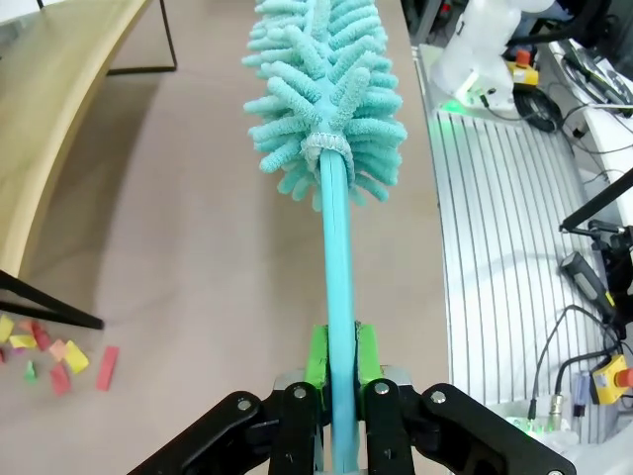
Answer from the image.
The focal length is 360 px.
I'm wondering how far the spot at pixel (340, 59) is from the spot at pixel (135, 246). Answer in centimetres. 33.8cm
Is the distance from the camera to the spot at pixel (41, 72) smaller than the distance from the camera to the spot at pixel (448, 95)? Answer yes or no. Yes
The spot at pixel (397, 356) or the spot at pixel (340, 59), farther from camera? The spot at pixel (397, 356)
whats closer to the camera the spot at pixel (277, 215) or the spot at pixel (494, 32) The spot at pixel (277, 215)
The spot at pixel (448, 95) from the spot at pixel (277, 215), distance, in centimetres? 55.2cm
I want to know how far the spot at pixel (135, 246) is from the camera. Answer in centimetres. 38.3cm
